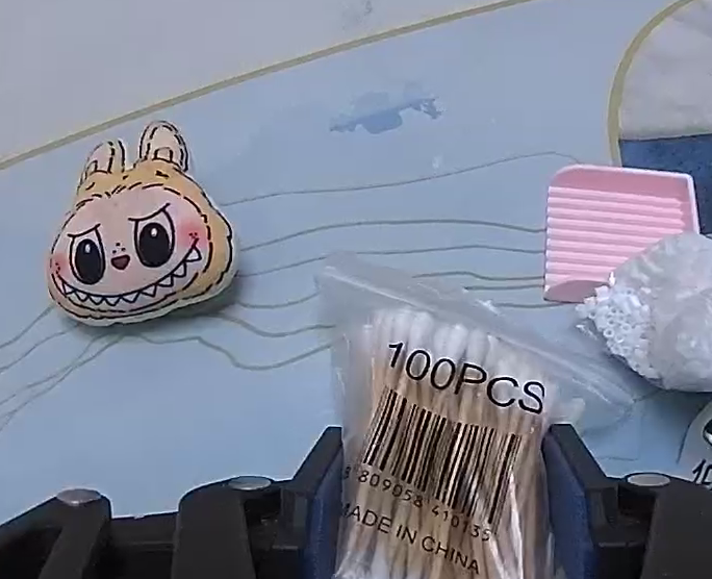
Of the crumpled white plastic bag @ (707, 311) and the pink ribbed plastic tray @ (618, 233), which sits deeper in the scene?
The pink ribbed plastic tray
Estimate how far from the lens the point at (486, 328) is. Answer in mm. A rough figure will do.
160 millimeters
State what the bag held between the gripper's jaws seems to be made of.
Clear plastic
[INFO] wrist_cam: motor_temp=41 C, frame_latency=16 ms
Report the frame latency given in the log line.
16 ms
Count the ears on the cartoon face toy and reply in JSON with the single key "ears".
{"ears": 2}
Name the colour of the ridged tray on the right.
Pink
